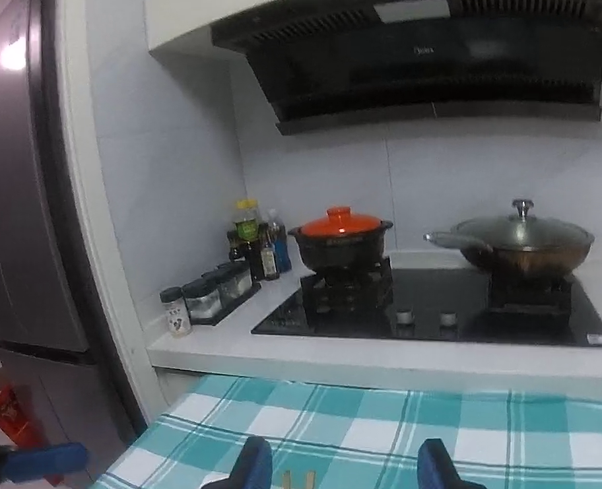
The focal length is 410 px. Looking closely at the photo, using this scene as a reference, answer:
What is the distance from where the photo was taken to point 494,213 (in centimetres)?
105.1

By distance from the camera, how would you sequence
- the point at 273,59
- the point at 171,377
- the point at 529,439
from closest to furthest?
the point at 529,439 < the point at 171,377 < the point at 273,59

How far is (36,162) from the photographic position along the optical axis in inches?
32.60

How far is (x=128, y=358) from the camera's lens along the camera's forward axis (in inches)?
33.15

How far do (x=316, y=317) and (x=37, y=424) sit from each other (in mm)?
1353

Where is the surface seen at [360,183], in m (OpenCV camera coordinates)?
(0.170, -0.185, 1.192)

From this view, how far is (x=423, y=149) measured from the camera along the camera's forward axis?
109.2 cm

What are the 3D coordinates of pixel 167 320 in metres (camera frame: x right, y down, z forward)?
(-0.315, 0.167, 0.911)

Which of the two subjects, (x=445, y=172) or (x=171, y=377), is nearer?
(x=171, y=377)

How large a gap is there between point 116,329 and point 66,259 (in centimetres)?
20.2

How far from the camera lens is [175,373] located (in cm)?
89.5

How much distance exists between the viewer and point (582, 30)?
0.662m

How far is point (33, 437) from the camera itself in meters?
1.391

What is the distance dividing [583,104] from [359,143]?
0.636 m

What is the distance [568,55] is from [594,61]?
2.65 inches

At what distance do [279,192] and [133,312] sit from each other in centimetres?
62.2

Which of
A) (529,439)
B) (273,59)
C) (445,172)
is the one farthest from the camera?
(445,172)

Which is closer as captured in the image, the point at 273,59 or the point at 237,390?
the point at 237,390

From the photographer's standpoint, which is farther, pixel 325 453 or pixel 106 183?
pixel 106 183

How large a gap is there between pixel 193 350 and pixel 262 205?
0.622 meters

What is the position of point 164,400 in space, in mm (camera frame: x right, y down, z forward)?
(-350, 373, 922)

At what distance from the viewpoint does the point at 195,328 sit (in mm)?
954

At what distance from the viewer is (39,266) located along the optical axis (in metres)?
0.926
